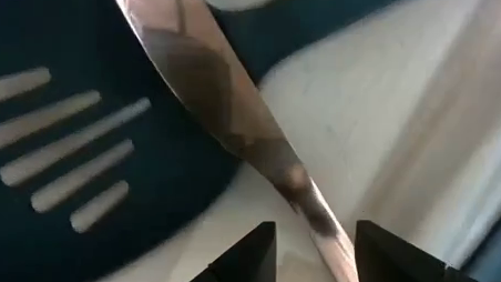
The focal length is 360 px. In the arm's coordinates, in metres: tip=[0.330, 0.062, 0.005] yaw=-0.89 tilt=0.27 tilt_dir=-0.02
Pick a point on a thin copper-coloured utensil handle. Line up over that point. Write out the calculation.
Thin copper-coloured utensil handle: at (231, 121)
Where the gripper would land: (311, 227)
Gap right in the picture ≈ -0.026 m
Gap up in the picture ≈ 0.036 m
Picture right, in the arm's axes = (cos(yaw), sin(yaw)) = (cos(-0.89), sin(-0.89)) = (0.629, -0.777)
Picture up, in the arm's axes = (-sin(yaw), cos(yaw)) = (0.777, 0.629)
Move = gap right × picture right + gap up × picture up = -0.026 × (0.629, -0.777) + 0.036 × (0.777, 0.629) = (0.012, 0.043) m
Target = tip + move = (0.330, 0.062) + (0.012, 0.043) = (0.342, 0.105) m
Distance to move = √(0.012² + 0.043²) = 0.045 m
Lined up already (within 0.02 m)? 0.045 ≥ 0.02, so no
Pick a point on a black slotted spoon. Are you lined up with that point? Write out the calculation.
Black slotted spoon: at (42, 148)
Where the gripper would land: (311, 227)
Gap right in the picture ≈ -0.079 m
Gap up in the picture ≈ 0.028 m
Picture right, in the arm's axes = (cos(yaw), sin(yaw)) = (cos(-0.89), sin(-0.89)) = (0.629, -0.777)
Picture up, in the arm's axes = (-sin(yaw), cos(yaw)) = (0.777, 0.629)
Move = gap right × picture right + gap up × picture up = -0.079 × (0.629, -0.777) + 0.028 × (0.777, 0.629) = (-0.028, 0.079) m
Target = tip + move = (0.330, 0.062) + (-0.028, 0.079) = (0.302, 0.141) m
Distance to move = √((-0.028)² + 0.079²) = 0.084 m
Lined up (within 0.02 m)? 0.084 ≥ 0.02, so no
